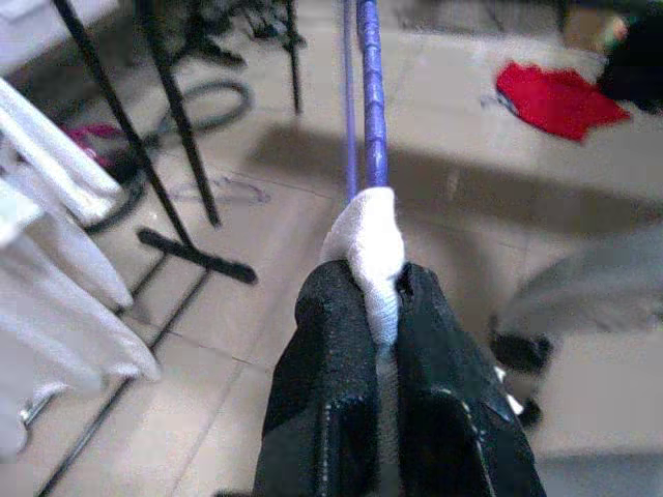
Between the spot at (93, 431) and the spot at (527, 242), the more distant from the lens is the spot at (527, 242).
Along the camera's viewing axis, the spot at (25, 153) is 501mm out.
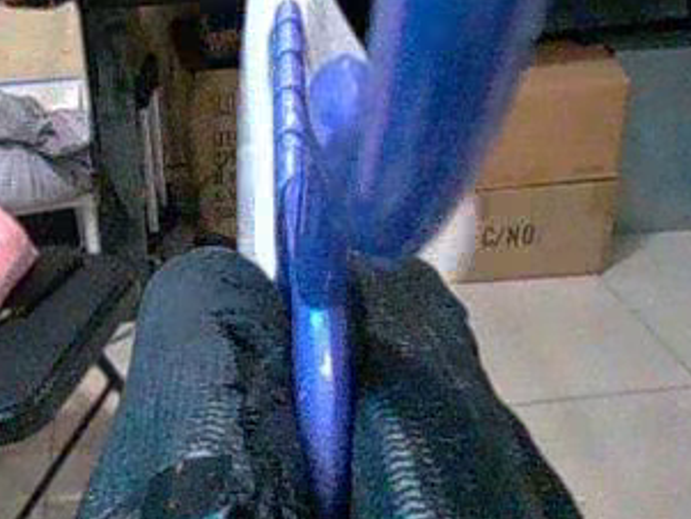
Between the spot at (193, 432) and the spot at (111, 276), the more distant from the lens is the spot at (111, 276).
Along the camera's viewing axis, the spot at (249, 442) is 66mm out.
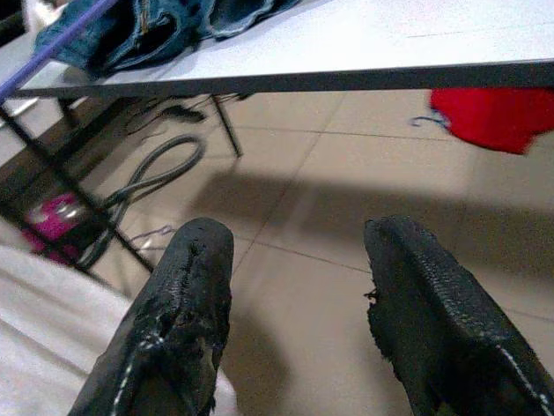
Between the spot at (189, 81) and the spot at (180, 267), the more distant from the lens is the spot at (189, 81).
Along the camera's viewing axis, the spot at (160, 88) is 402mm out.
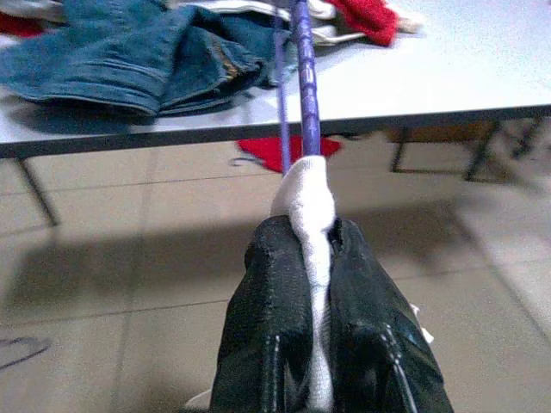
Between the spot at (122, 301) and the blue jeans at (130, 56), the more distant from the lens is the spot at (122, 301).
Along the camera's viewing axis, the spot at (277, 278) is 65mm out.
